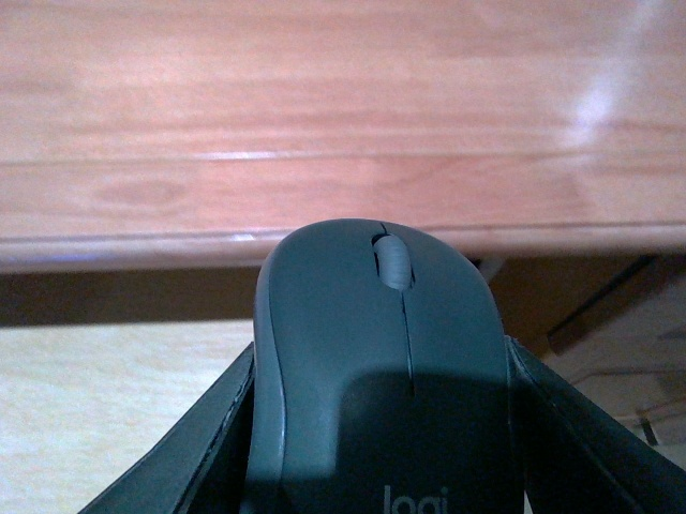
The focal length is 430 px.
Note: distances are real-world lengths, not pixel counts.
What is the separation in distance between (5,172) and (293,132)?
0.436 feet

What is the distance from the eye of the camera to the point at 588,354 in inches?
14.93

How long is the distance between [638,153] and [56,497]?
1.062 feet

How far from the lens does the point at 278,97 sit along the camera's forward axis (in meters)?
0.23

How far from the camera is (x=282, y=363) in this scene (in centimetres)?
7.7

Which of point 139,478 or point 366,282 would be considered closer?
point 139,478

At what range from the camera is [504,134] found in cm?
21.3

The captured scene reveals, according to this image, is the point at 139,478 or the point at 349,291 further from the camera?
the point at 349,291

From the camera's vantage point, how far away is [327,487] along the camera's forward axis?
0.07m

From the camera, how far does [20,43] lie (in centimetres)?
25.0

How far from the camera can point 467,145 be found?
0.21 meters

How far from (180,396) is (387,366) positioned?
7.14 inches

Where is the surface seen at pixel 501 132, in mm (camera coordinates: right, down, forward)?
(79, -65, 214)

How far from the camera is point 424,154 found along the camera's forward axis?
204mm

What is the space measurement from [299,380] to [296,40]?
0.24 meters

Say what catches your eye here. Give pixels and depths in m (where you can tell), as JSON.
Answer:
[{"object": "wooden desk", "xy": [321, 107], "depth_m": 0.222}, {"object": "pull-out shelf", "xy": [97, 397], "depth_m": 0.221}, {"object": "mouse", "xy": [377, 353], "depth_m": 0.077}, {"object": "pale logo", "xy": [416, 505]}]

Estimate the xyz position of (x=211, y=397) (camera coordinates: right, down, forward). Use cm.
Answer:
(-2.4, 2.5, 7.7)

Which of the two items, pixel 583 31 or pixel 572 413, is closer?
pixel 572 413
